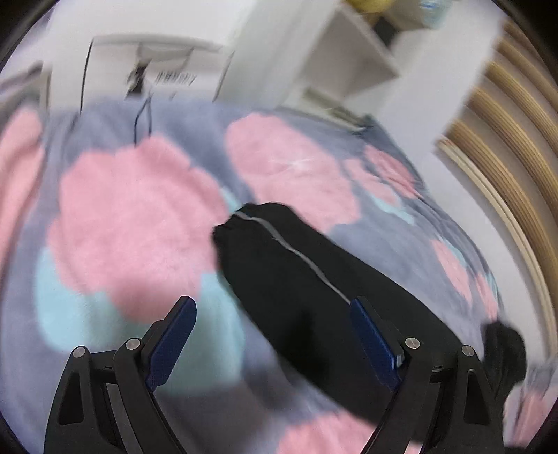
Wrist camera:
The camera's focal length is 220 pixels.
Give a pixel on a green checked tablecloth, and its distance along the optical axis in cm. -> I can't answer that: there isn't a green checked tablecloth in the photo.
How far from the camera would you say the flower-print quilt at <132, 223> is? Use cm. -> 16.1 cm from the camera.
